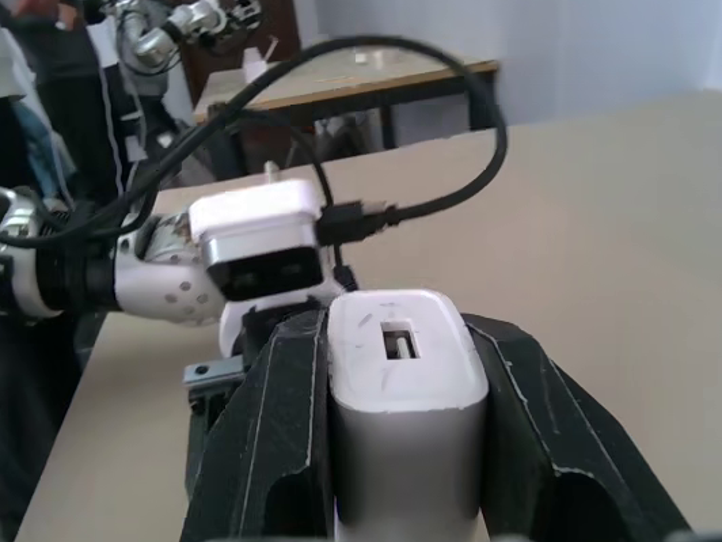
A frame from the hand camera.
distance from the point at (481, 491) to the white charger at (407, 402) = 2.1 cm.
Distance (the point at (410, 299), the point at (379, 220)) = 13.6 cm.
the white charger at (407, 402) depth estimate = 7.0 cm.
camera depth of the point at (410, 299) = 9.2 cm.
Distance (the point at (595, 414), the point at (293, 397)) = 3.7 cm.
the point at (379, 220) depth = 22.6 cm.
